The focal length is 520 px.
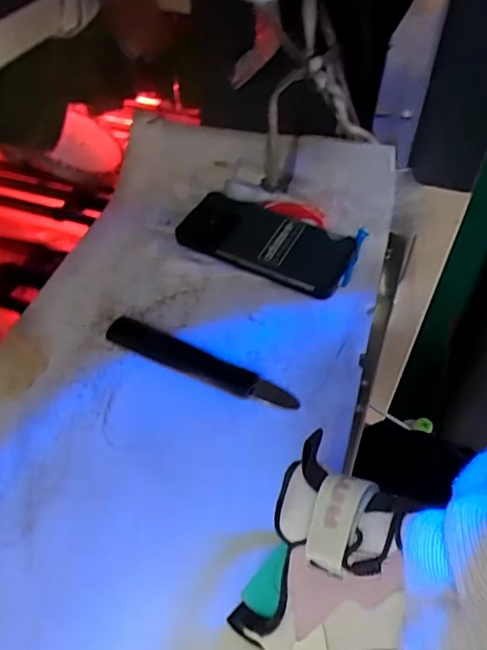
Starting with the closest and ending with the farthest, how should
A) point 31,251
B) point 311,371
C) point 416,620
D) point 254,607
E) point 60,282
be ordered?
point 416,620 → point 254,607 → point 311,371 → point 60,282 → point 31,251

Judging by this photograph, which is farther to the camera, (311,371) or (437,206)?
(437,206)

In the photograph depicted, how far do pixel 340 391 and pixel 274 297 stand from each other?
0.111 meters

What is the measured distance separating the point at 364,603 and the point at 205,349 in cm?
24.0

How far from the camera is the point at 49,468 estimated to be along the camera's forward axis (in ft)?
1.217

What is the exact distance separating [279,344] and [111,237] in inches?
8.27

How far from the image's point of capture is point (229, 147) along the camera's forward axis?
1.844 ft

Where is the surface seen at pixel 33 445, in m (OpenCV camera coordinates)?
(-0.153, 0.088, 0.381)

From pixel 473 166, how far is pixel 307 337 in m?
0.320

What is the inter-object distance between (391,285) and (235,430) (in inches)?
10.12

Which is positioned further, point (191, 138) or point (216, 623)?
point (191, 138)

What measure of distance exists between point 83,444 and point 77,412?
0.028 meters

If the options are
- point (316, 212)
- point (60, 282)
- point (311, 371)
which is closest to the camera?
point (311, 371)

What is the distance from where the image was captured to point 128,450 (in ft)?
1.261

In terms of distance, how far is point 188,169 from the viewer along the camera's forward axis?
0.571 metres

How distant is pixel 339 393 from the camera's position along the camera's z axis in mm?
411

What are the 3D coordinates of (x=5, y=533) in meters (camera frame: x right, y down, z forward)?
(-0.154, 0.135, 0.338)

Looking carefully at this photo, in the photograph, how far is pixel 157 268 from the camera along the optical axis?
0.502 meters

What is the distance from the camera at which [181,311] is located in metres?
0.466

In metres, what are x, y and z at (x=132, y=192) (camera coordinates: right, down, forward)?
(-0.119, -0.142, 0.559)

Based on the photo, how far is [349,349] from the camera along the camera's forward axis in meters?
0.445

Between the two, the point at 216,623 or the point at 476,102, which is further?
the point at 476,102

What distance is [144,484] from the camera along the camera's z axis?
0.368 meters
